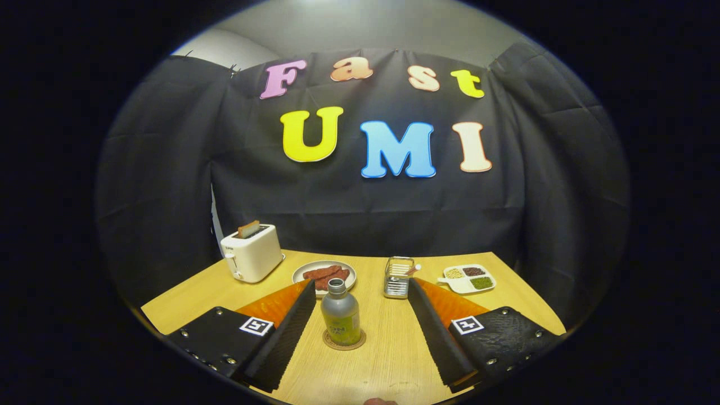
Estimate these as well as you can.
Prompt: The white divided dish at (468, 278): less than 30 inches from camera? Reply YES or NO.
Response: YES

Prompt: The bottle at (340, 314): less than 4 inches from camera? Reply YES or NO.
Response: NO

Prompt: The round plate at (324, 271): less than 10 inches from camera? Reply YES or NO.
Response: NO

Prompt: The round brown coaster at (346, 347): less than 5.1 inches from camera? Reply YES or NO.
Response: NO

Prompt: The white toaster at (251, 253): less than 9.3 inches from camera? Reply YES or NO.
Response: NO

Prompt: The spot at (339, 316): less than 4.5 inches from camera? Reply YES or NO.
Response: NO

